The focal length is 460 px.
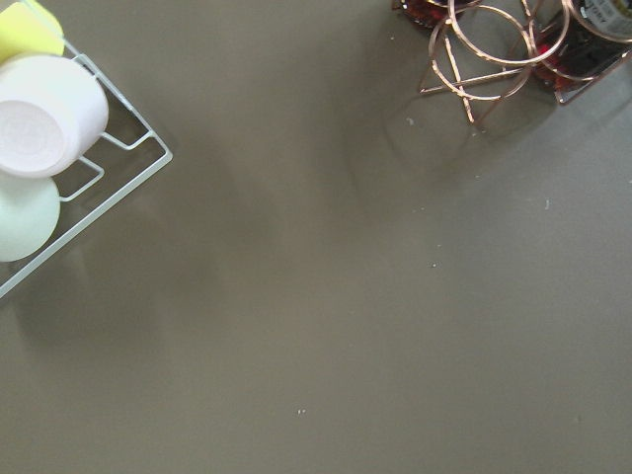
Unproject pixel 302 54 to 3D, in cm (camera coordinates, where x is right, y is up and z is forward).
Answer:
(-1.3, 17.9, 44.5)

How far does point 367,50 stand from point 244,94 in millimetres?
127

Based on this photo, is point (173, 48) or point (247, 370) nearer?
point (247, 370)

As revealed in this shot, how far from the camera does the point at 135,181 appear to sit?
0.418m

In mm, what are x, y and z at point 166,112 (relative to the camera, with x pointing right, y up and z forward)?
(-143, 121, 436)

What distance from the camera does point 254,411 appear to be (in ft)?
1.303

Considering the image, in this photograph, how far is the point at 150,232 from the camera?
1.378 ft

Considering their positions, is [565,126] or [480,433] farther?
[565,126]

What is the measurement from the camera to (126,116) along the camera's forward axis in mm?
434

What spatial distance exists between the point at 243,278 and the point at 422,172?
19.2cm

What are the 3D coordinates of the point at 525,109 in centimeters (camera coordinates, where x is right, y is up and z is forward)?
(20.0, 12.5, 43.8)

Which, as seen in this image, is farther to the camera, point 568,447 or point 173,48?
point 173,48

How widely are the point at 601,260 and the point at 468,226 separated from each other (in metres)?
0.124

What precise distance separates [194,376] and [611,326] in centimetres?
37.3

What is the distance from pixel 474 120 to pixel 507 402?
0.843 feet

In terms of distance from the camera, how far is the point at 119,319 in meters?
0.409

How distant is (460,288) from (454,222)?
6.0 centimetres

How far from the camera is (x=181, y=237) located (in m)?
0.419

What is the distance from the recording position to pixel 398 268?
0.415 metres

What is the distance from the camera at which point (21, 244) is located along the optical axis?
32.0cm

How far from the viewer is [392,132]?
434 mm
